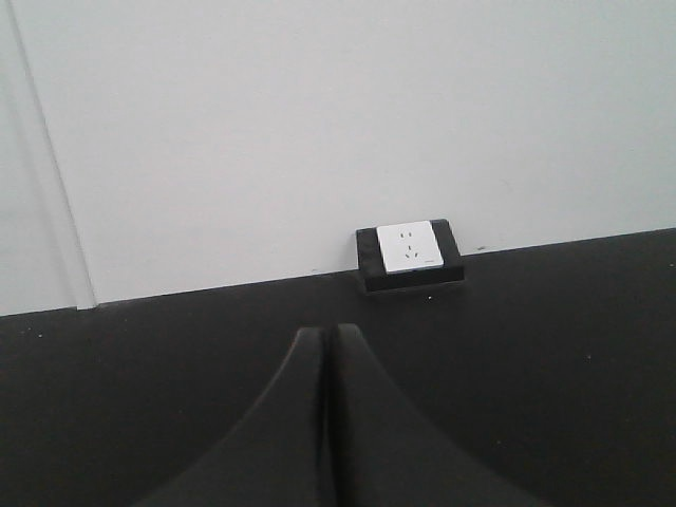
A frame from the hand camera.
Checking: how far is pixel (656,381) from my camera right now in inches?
20.0 inches
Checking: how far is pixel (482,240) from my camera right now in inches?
33.4 inches
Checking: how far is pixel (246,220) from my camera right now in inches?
31.8 inches
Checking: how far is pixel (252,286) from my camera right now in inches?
32.4 inches
